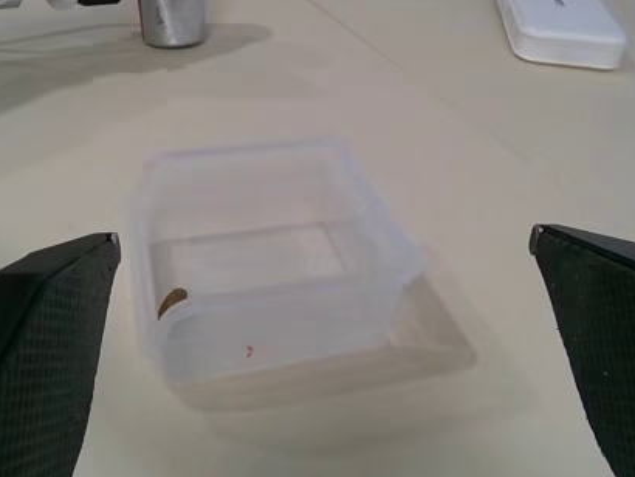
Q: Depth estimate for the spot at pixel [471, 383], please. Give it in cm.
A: I'd estimate 24.7 cm.
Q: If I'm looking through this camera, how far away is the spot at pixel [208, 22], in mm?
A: Approximately 543 mm.
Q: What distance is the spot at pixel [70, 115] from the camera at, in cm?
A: It's roughly 38.8 cm from the lens.
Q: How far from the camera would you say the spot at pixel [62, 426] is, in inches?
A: Estimated at 3.0 in.
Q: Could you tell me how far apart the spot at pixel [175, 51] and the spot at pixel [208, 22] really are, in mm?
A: Approximately 77 mm.
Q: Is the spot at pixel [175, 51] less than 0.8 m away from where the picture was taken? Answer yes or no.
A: Yes.
